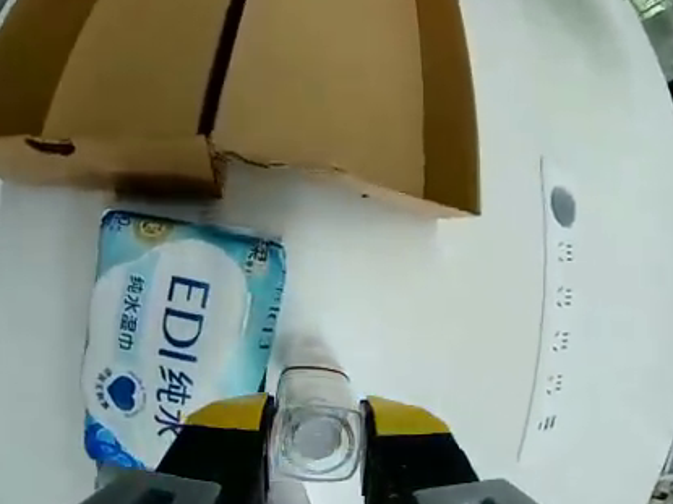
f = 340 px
Q: distance between the point at column 62, row 104 and the point at column 484, row 161 in cm? A rough figure will do.
Answer:
33
At what distance from the camera does the point at column 62, row 104 appear in cm? A rough figure will do.
Answer:
17
The point at column 93, row 70 or the point at column 539, row 67: which one is nearer the camera?
Answer:
point at column 93, row 70
I need to know which of the point at column 362, row 72 and the point at column 484, row 161 is farther from the camera.
Answer:
point at column 484, row 161
quick check: the point at column 104, row 297 or the point at column 488, row 237 closer to cam?
Answer:
point at column 104, row 297
